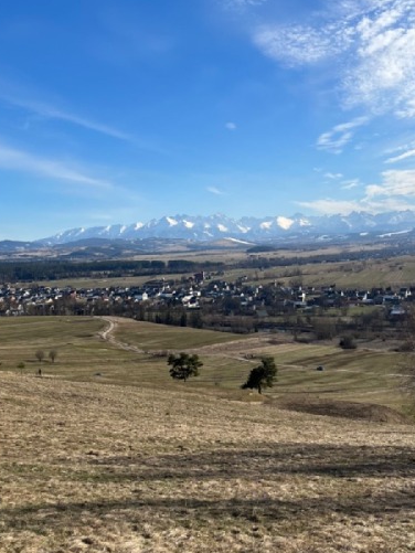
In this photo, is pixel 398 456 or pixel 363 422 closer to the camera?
pixel 398 456

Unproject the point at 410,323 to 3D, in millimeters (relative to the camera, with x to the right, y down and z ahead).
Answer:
(13449, 3145, 34177)

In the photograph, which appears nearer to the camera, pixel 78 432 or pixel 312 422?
pixel 78 432

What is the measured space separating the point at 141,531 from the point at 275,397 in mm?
48536

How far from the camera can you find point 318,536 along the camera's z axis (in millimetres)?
11495

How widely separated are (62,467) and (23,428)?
7.00 m

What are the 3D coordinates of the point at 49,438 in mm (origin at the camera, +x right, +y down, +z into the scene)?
(-6467, 6612, 21353)

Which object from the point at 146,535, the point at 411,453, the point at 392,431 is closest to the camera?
the point at 146,535

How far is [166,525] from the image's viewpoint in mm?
12028

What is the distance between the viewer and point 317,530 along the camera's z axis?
11.9 metres

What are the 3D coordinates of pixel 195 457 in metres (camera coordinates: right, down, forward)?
(-0.44, 6.87, 19.92)

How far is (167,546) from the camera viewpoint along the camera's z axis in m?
10.7

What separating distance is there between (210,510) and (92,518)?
3.00 metres

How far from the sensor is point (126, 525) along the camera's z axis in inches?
464

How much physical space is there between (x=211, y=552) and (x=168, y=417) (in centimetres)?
2122

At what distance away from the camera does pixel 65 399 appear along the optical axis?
34.2 metres

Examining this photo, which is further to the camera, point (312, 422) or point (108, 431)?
point (312, 422)

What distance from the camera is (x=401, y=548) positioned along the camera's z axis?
1092 centimetres

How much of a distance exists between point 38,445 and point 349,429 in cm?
2109

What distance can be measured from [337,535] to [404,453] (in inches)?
495

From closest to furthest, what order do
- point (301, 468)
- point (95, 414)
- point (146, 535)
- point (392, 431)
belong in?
point (146, 535) < point (301, 468) < point (95, 414) < point (392, 431)

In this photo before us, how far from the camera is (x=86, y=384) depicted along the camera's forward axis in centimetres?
4531

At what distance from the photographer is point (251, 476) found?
1712 centimetres
